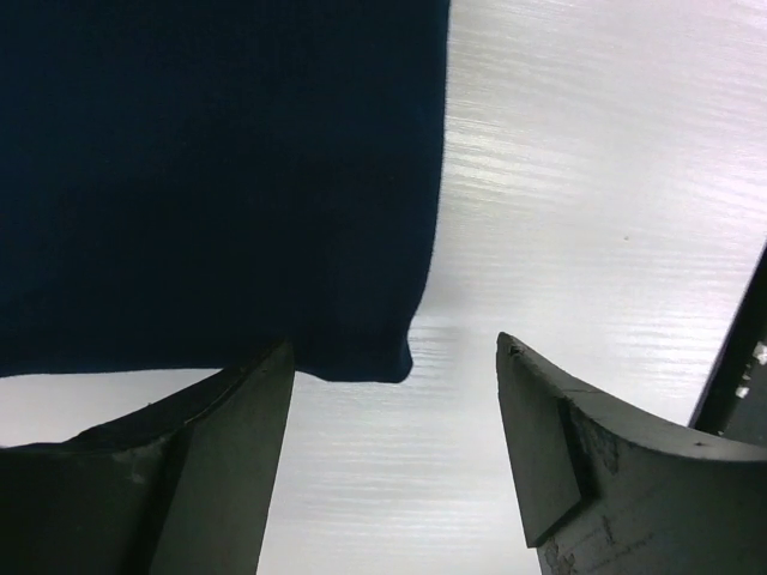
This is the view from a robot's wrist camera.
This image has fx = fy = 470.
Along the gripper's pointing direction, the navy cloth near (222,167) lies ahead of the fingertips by 3.4cm.
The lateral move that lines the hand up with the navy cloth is 5.1cm to the left.
